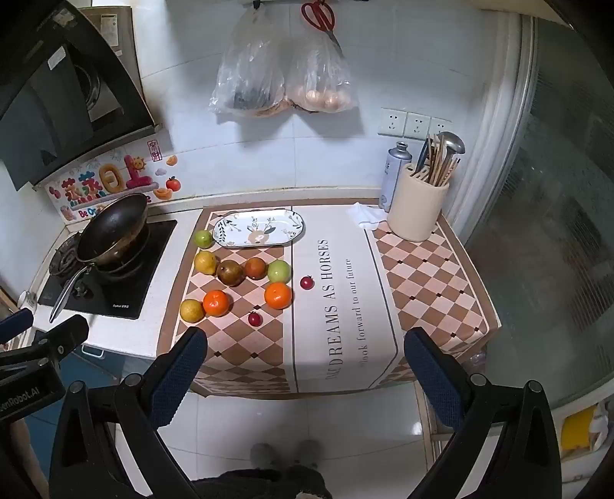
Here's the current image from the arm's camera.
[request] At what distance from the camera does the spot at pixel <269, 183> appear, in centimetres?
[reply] Depth: 77.8 cm.
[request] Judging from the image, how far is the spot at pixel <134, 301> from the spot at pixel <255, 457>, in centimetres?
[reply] That's roughly 87.7 cm.
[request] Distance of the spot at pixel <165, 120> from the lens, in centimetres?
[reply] That's 54.6 cm.
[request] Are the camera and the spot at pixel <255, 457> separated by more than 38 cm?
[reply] Yes.
